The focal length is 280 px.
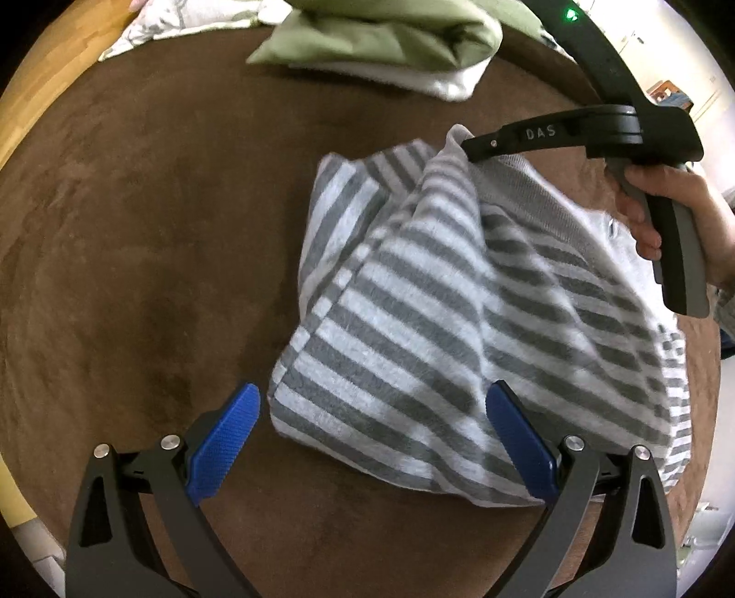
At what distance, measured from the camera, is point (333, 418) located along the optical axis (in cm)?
12.6

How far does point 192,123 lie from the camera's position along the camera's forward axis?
0.204 metres

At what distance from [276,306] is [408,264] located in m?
0.082

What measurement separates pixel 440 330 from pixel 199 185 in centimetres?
20.9

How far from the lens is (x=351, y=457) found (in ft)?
0.414

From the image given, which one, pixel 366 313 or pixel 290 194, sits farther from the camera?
pixel 290 194

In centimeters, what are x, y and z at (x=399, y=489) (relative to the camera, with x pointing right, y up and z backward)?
(1.8, -10.5, -14.3)

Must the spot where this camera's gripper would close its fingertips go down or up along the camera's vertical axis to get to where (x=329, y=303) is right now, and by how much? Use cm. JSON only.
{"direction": "up", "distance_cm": 3.7}

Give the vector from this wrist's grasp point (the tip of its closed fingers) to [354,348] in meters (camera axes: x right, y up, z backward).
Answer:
(-0.007, 0.016, -0.001)

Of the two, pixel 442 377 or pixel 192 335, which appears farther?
pixel 192 335

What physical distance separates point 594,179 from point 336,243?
384 mm

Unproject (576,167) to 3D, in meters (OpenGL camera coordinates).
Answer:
(0.278, 0.189, -0.274)

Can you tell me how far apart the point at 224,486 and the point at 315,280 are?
132 mm

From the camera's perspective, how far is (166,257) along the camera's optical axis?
0.539 ft

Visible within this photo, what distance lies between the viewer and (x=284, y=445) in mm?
142

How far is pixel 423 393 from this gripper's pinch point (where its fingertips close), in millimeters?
26

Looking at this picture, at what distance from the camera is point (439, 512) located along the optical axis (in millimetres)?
141

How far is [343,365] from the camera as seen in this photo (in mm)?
130

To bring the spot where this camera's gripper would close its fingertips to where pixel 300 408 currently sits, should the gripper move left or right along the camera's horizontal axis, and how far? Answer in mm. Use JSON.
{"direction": "left", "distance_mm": 32}

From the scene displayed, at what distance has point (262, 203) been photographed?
187mm

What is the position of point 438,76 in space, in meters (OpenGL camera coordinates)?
(0.075, 0.255, -0.231)

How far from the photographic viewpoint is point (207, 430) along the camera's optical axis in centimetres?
7.3

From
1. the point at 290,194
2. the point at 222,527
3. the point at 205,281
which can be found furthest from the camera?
the point at 290,194

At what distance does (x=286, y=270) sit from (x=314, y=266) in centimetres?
2.8

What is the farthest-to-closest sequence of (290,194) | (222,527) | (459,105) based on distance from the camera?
1. (459,105)
2. (290,194)
3. (222,527)

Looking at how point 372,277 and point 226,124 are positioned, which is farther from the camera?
point 226,124
